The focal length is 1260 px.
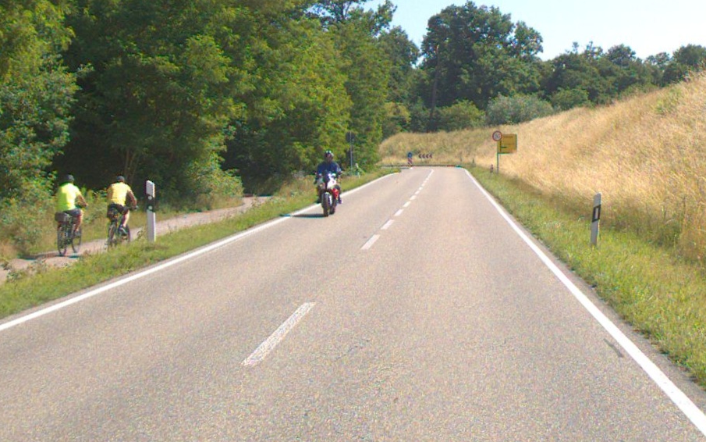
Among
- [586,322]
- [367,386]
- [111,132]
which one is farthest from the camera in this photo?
[111,132]

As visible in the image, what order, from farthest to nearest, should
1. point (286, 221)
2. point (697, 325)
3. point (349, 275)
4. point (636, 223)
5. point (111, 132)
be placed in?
point (111, 132) → point (286, 221) → point (636, 223) → point (349, 275) → point (697, 325)

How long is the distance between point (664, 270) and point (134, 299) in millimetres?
6820

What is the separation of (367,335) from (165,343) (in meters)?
1.67

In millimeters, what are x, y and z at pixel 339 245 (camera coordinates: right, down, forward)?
(-221, 394, 21718)

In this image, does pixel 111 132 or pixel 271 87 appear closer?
pixel 111 132

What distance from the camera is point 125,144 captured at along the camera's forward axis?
4644 cm

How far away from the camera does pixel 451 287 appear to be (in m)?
14.9

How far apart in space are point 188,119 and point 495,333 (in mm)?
41867

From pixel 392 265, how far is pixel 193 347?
771 centimetres

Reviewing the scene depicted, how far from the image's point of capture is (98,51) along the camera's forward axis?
45.3 metres

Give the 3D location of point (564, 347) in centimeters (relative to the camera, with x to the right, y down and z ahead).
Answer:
(172, 98, 1017)

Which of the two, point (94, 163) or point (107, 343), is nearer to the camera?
point (107, 343)

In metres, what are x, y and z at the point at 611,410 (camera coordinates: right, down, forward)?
(1.57, 1.10, 7.61)

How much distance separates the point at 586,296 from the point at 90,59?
111 feet

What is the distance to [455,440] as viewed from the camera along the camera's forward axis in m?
6.89

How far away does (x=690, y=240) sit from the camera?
62.1 ft

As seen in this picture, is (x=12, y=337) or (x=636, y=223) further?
(x=636, y=223)

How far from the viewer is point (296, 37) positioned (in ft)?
171

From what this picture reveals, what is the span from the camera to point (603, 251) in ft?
60.1

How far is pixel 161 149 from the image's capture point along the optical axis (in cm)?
4987

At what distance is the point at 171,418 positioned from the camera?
7.49 metres

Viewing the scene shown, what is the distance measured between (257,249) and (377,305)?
8.05 metres
